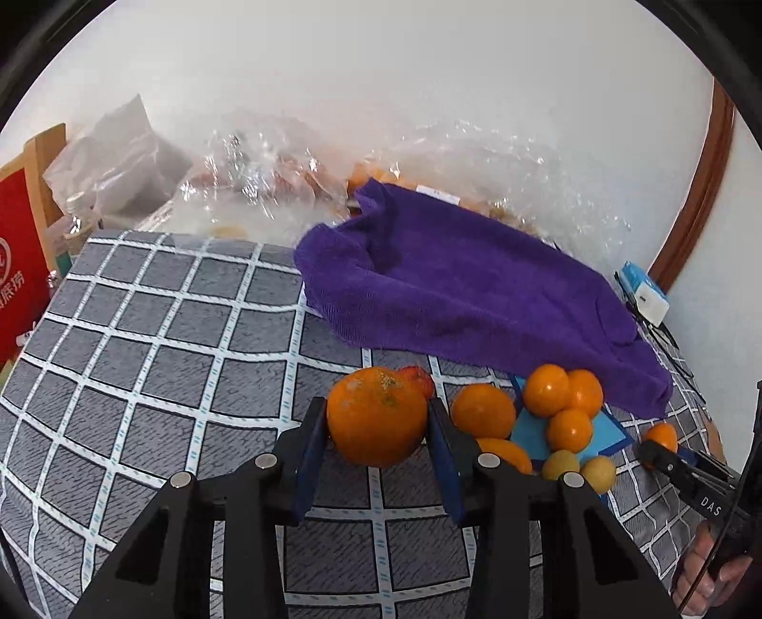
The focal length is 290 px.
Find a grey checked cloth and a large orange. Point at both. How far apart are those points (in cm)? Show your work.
Grey checked cloth: at (167, 381), depth: about 12.3 cm
Large orange: at (376, 417), depth: about 9.8 cm
Gap across the image: about 10.9 cm
Depth gap = 12.3 - 9.8 = 2.5 cm
Straight-line distance = sqrt(gap across the image^2 + depth gap^2) = sqrt(10.9^2 + 2.5^2) = 11.2 cm
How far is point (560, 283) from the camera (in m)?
0.320
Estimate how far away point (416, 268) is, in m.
0.247
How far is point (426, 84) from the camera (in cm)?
31.5
